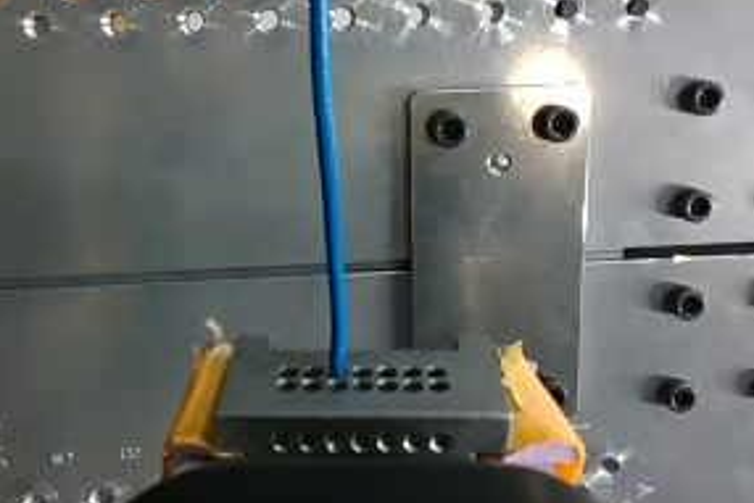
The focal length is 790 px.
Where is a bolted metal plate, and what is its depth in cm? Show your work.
Location: (499, 185)
Edges: (415, 237), (583, 237)
Apparent size = 583 − 415 = 168 px
Physical size ≈ 4.8 cm
Distance from the camera = focal length × physical size / apparent size = 790 × 4.8 / 168 = 22.6 cm
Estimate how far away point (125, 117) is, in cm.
21.5
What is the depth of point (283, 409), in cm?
10.9
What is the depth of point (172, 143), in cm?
21.8
